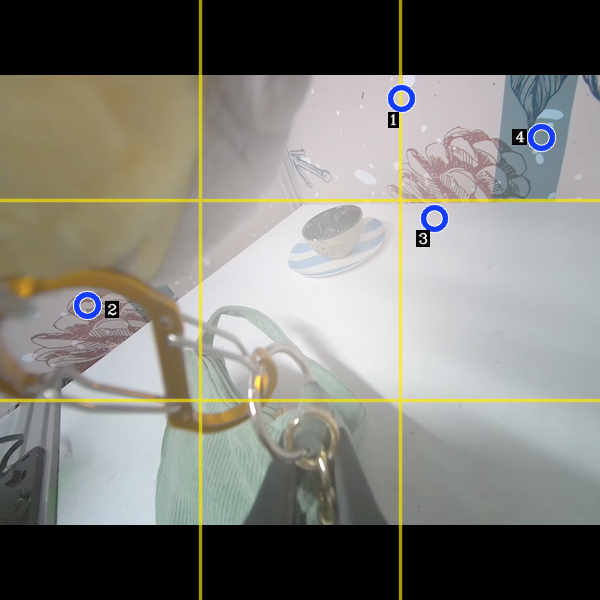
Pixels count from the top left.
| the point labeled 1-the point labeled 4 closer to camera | point labeled 4 |
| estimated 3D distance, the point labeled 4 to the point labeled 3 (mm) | 178 |
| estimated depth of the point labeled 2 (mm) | 566 |
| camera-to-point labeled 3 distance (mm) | 452 |
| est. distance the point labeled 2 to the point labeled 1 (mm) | 752 |
